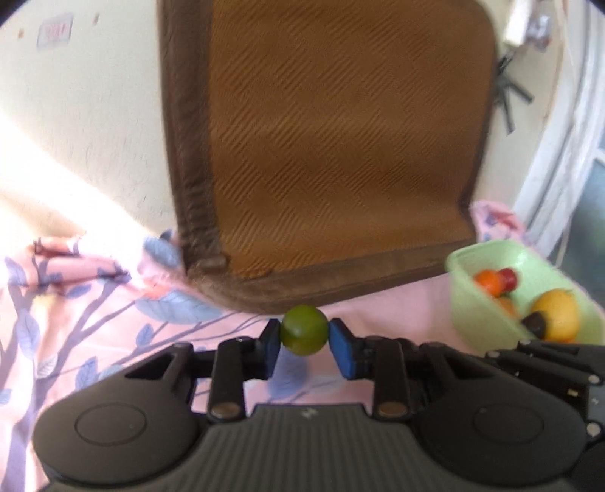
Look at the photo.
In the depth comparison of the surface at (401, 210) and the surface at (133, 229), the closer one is the surface at (133, 229).
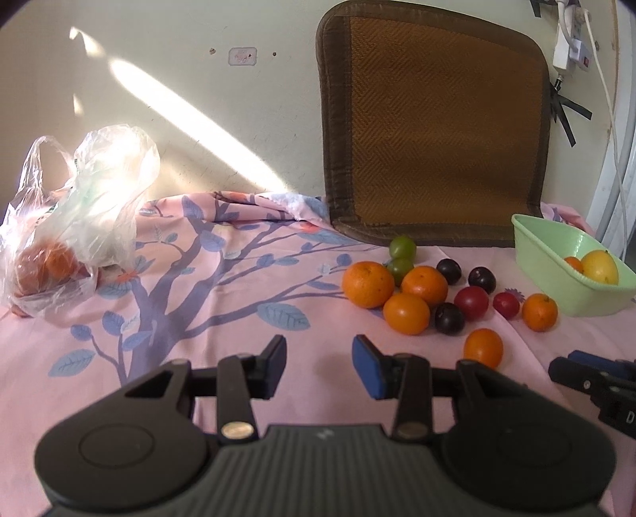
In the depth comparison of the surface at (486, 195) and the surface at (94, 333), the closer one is the surface at (94, 333).
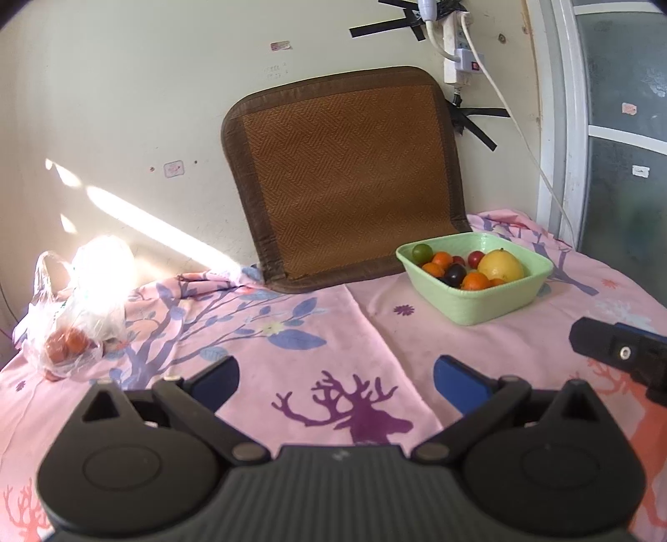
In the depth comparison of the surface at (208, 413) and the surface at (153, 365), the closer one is the surface at (208, 413).
